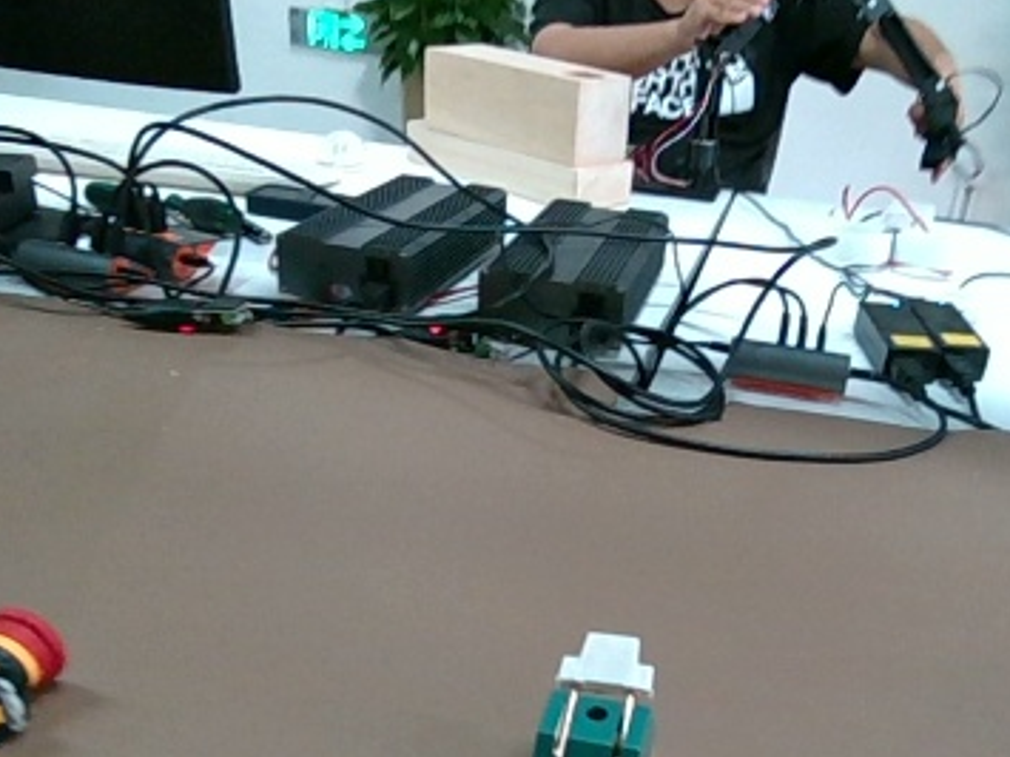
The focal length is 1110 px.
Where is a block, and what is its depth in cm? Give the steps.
Position in the image: (507, 98)
Edges: (425, 82), (628, 127)
Apparent size = sqrt((628 - 425)**2 + (127 - 82)**2) = 208 px
Actual size ~ 25.5 cm
Distance = focal length * actual size / apparent size = 1110 * 25.5 / 208 = 136.1 cm
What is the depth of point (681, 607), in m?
0.582
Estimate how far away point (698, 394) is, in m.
0.826
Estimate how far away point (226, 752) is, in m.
0.459
